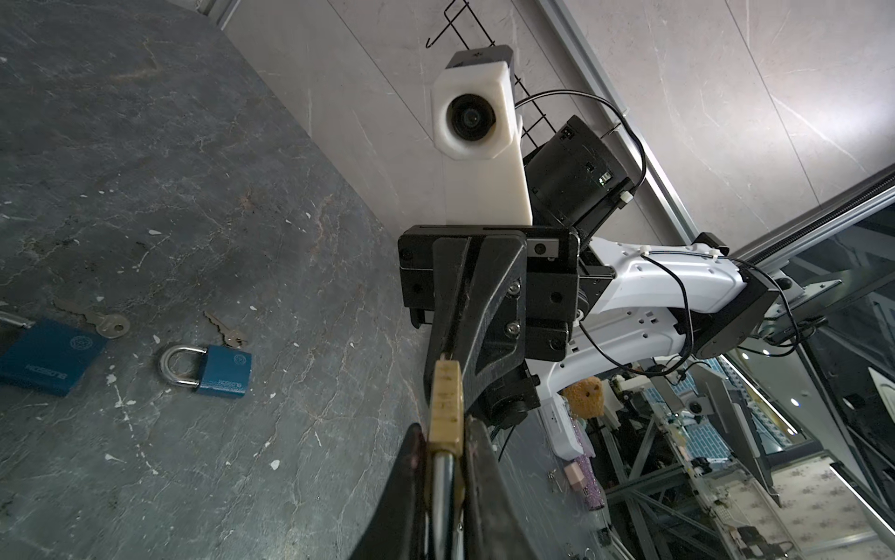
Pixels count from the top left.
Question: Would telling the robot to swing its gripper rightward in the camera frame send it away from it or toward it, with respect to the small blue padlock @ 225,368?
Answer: away from it

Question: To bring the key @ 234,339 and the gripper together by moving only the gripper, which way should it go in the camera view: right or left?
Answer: left

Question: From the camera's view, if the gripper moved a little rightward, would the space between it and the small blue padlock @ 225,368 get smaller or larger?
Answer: larger

